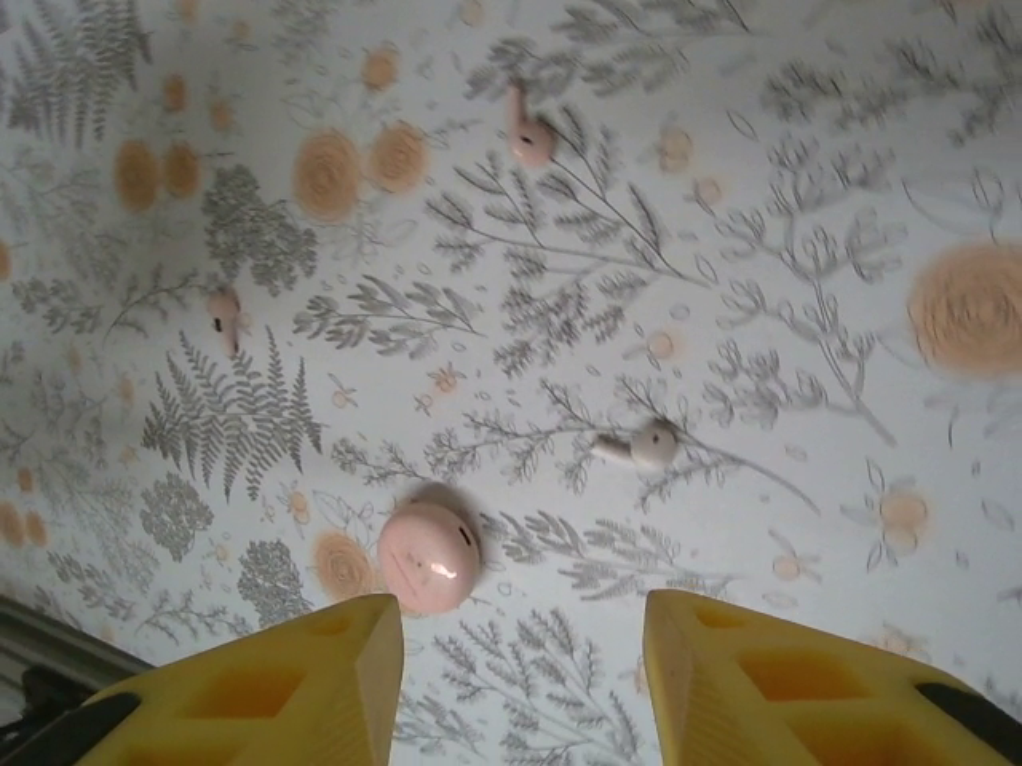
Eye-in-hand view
the closed round pink case near (430, 552) how wide
A. 15 cm B. 8 cm C. 5 cm
C
Find the depth of the closed round pink case near (430, 552).
A. 14 cm B. 50 cm C. 27 cm
C
